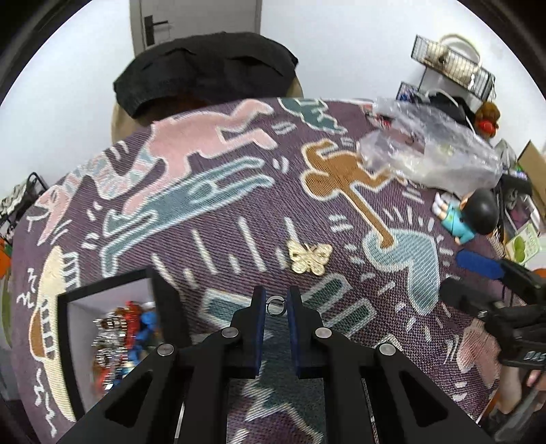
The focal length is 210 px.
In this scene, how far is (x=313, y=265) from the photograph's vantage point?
18.7 centimetres

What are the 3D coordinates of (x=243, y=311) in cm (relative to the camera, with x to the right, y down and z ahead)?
(-1.5, 3.5, 9.4)

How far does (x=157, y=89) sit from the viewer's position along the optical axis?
1.038 feet

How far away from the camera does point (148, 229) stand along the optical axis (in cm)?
19.6

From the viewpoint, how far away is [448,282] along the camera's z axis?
0.325 feet

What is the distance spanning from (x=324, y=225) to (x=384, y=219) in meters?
0.08

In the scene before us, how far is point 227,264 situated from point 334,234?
10.9cm

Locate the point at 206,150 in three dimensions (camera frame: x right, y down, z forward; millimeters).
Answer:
(-97, -124, 271)

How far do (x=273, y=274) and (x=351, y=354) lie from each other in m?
0.12

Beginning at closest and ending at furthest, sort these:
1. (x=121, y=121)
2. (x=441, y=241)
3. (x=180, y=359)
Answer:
(x=180, y=359) → (x=441, y=241) → (x=121, y=121)

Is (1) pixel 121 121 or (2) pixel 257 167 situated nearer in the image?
(2) pixel 257 167

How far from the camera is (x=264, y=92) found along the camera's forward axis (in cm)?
40.9

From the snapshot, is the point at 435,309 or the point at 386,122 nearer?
the point at 435,309

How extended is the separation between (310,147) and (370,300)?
223 millimetres

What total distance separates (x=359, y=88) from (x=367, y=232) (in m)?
0.88

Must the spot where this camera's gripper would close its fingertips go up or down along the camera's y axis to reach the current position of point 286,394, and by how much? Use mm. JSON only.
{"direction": "down", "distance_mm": 85}

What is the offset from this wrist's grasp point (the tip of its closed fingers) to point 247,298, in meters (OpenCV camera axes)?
(-0.022, 0.016, 0.038)

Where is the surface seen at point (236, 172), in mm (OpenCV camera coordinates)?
(-47, -80, 247)

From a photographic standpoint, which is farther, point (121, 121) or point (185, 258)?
point (121, 121)

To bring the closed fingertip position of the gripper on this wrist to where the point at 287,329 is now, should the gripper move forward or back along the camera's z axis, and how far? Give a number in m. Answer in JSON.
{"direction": "forward", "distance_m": 0.027}

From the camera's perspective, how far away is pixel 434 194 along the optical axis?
0.26m

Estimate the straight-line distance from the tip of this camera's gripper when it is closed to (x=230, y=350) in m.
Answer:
0.06

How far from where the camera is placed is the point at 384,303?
172 mm

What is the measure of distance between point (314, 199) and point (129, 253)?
21.1 cm

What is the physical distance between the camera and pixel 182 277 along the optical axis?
173 millimetres

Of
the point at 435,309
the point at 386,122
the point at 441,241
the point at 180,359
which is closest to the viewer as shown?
the point at 180,359

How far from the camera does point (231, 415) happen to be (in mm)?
115
